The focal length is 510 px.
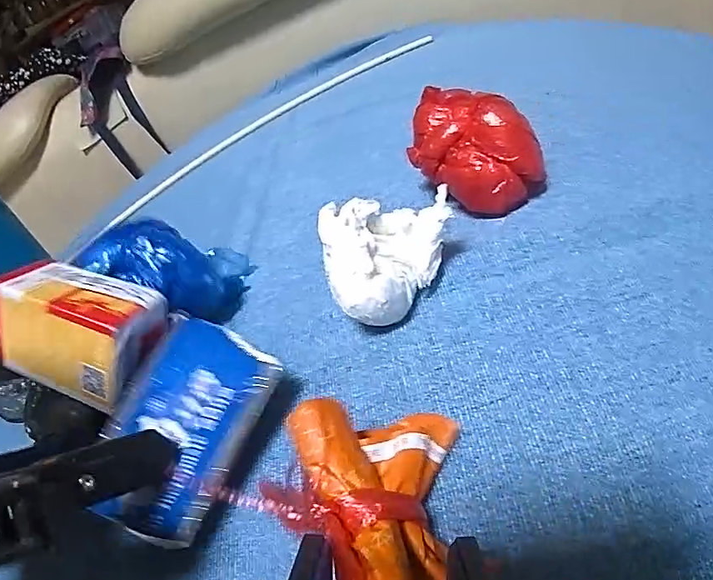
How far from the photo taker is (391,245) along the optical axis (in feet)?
0.668

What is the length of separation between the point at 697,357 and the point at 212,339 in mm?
168

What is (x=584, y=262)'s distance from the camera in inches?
7.62

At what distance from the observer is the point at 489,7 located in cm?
60.0

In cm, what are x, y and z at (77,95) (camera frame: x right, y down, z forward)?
(-48.3, -37.2, 76.8)

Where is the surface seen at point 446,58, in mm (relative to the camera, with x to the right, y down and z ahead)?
(88, -249, 499)

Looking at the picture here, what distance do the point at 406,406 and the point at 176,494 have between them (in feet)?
0.281

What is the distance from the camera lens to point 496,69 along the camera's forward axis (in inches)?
16.45

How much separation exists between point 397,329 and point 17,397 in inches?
8.62

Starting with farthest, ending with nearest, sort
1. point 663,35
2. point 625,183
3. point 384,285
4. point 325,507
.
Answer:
point 663,35 > point 625,183 > point 384,285 > point 325,507

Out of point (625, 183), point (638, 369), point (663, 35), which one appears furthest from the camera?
point (663, 35)

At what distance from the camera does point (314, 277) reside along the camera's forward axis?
26.4 centimetres

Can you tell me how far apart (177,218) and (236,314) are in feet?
0.713

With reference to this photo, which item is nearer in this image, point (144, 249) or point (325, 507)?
point (325, 507)

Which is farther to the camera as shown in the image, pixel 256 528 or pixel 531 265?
pixel 531 265

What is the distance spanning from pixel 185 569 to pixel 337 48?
666 mm

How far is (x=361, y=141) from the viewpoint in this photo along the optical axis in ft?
1.277

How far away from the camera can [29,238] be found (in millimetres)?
404

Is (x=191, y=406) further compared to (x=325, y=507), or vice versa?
(x=191, y=406)

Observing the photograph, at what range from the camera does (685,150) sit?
22.9cm

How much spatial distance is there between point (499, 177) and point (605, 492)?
15.0cm

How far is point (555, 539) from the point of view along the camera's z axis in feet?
0.388

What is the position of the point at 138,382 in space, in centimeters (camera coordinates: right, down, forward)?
(-7.9, 3.0, 17.2)
